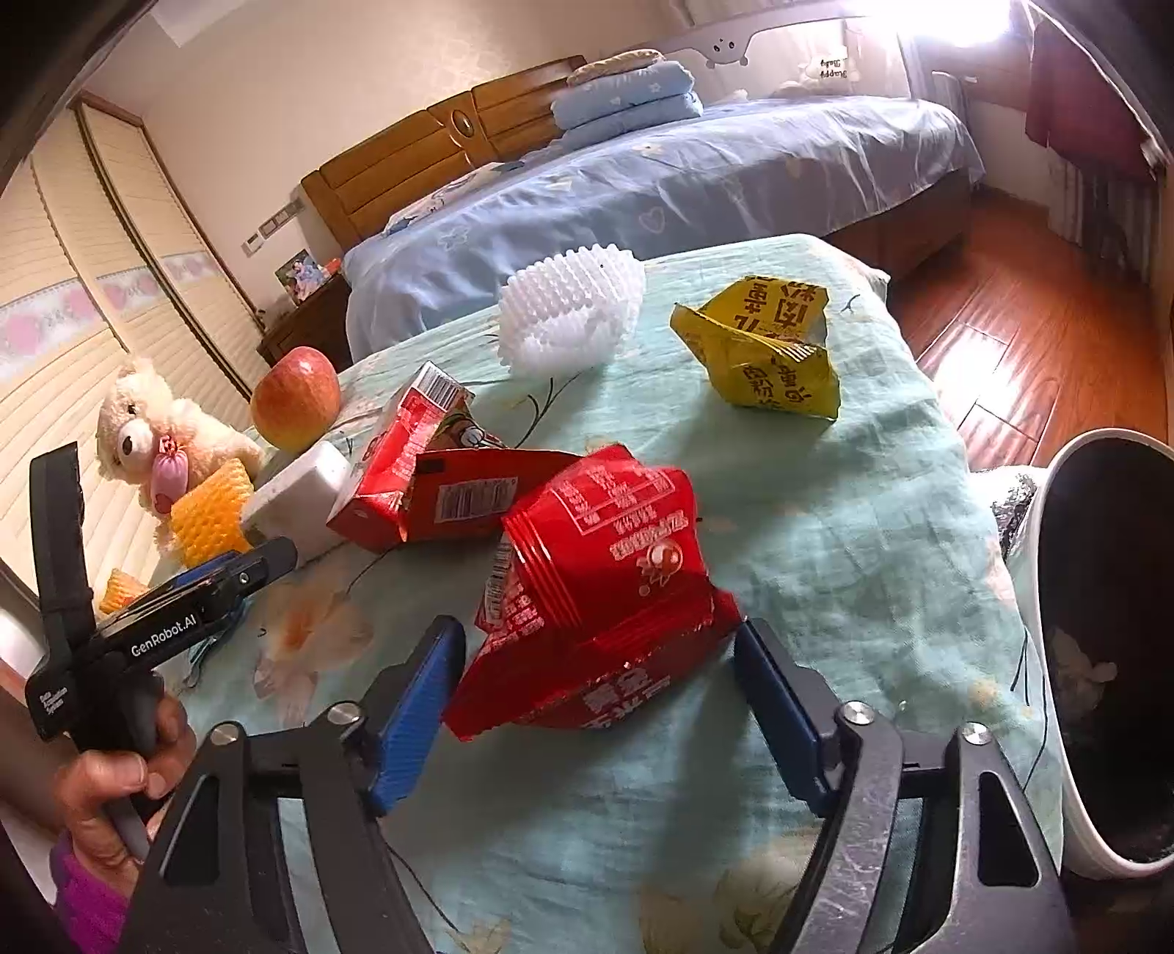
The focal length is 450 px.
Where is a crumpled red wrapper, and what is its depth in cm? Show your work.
Position in the image: (602, 588)
Opposite edges: (463, 676), (696, 528)
Apparent size = √((696 − 463)² + (676 − 528)²) = 276 px
Real size ≈ 6.6 cm
Depth = focal length × real size ÷ apparent size = 450 × 6.6 ÷ 276 = 10.8 cm
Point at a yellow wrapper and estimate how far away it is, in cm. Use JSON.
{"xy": [771, 353], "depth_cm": 13.0}
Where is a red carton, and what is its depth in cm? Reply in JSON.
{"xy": [434, 485], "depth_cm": 13.5}
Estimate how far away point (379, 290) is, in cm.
46.4
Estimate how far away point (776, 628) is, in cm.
11.7
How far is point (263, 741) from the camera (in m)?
0.063
